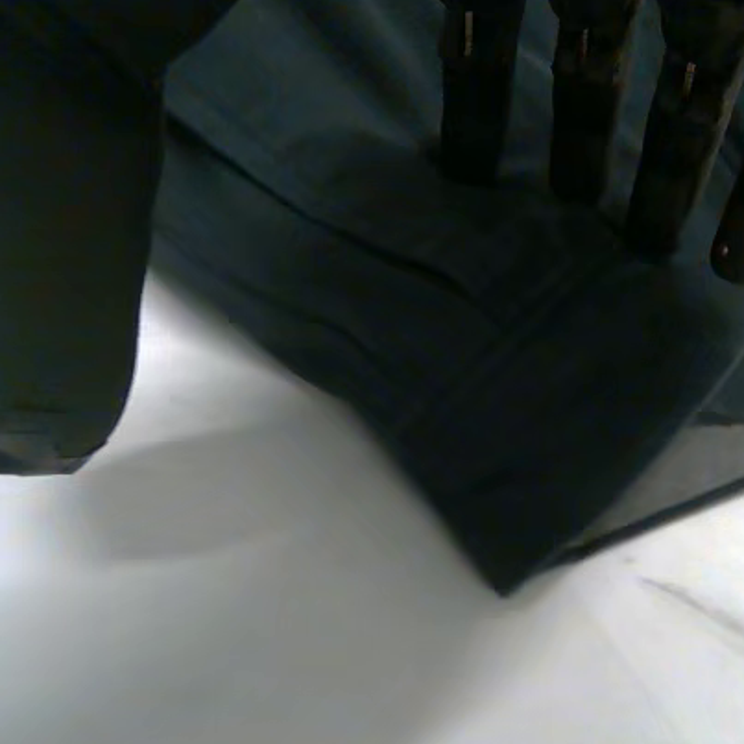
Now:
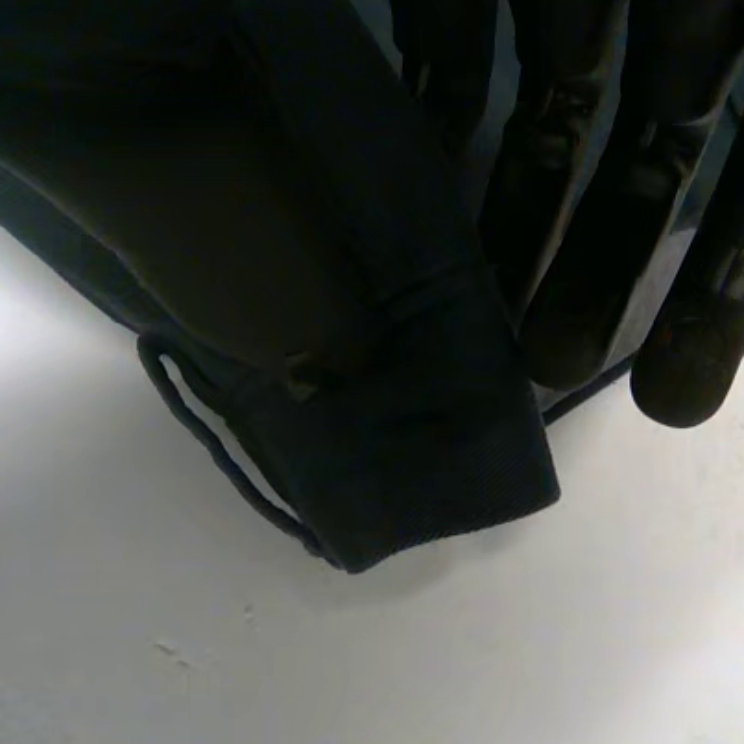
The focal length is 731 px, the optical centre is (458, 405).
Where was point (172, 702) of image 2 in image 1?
out of view
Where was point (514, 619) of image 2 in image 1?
out of view
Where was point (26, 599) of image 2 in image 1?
out of view
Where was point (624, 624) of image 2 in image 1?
out of view
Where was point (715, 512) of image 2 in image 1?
out of view
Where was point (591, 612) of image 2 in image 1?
out of view
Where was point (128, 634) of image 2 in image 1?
out of view
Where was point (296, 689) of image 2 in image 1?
out of view
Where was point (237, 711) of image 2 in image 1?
out of view
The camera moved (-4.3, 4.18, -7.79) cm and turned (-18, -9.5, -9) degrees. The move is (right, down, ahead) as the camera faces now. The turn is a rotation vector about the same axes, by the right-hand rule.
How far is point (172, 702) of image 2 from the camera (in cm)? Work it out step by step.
Same point in image 1: out of view, so can't triangulate
Depth by eye ≈ 13.4 cm
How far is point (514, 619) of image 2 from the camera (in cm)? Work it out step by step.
Same point in image 1: out of view, so can't triangulate
Depth by eye ≈ 16.6 cm
